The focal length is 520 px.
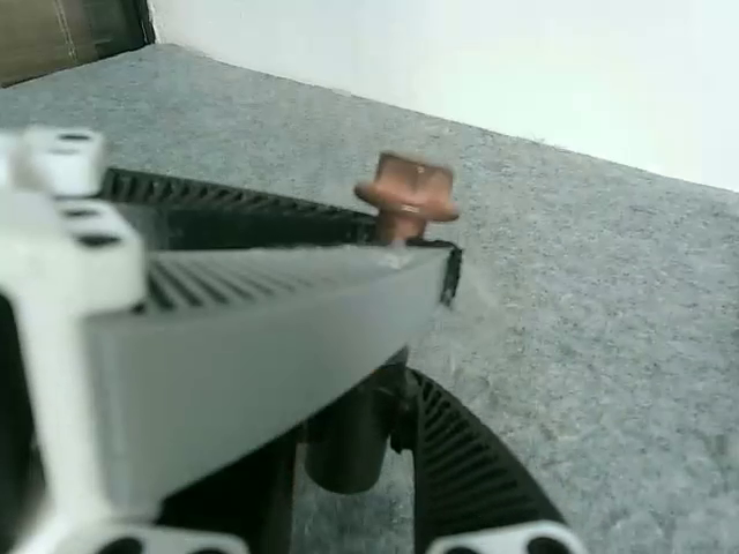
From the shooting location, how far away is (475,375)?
0.247 metres

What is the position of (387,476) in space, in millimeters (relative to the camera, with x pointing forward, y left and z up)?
(207, -2, -79)

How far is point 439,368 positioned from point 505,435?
0.045 meters

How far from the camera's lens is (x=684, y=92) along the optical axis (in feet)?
1.216

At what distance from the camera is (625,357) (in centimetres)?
25.7

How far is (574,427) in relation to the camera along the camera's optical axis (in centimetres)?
22.5

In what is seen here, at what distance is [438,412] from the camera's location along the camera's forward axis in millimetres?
109

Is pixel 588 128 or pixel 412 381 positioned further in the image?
pixel 588 128

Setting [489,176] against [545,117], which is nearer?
[489,176]

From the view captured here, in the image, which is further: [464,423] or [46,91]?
[46,91]

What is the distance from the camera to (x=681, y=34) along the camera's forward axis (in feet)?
1.159

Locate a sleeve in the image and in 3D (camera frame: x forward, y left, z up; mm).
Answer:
(344, 436), at (117, 9, -36)

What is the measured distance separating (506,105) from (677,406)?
300 mm

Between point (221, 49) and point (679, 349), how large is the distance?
0.581m

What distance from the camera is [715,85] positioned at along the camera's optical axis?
1.174 feet

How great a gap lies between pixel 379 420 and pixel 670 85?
14.55 inches

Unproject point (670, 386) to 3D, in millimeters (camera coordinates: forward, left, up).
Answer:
(243, -133, -50)

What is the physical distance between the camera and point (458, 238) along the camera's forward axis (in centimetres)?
33.8
